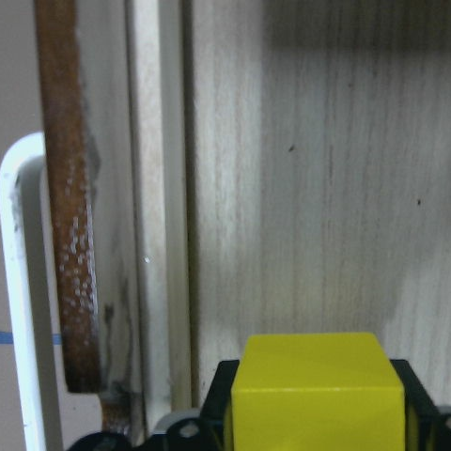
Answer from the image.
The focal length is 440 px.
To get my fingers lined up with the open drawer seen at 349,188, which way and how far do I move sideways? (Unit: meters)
To line the gripper up with the open drawer seen at 349,188, it needs to move 0.016 m to the right.
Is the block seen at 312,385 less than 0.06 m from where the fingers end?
yes
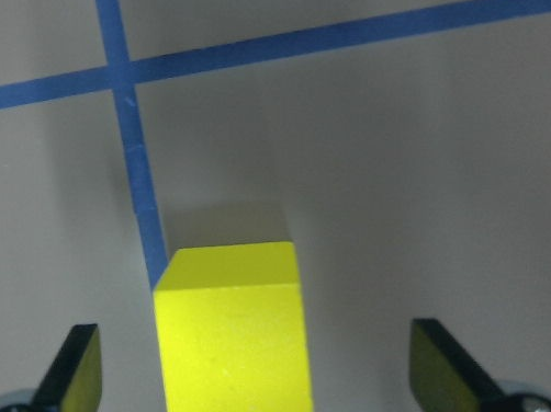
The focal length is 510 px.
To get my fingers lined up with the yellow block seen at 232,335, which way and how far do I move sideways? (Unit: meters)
To line the gripper up with the yellow block seen at 232,335, it needs to move 0.006 m to the left.
